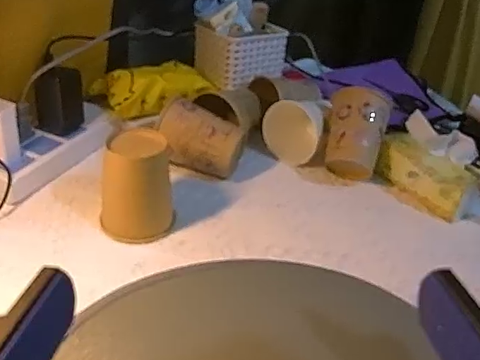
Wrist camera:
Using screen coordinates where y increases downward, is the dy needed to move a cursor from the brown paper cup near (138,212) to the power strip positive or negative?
Negative.
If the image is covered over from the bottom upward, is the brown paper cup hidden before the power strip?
Yes.
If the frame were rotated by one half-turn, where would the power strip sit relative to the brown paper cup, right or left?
Right.
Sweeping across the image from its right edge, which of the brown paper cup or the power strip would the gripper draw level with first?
The brown paper cup.
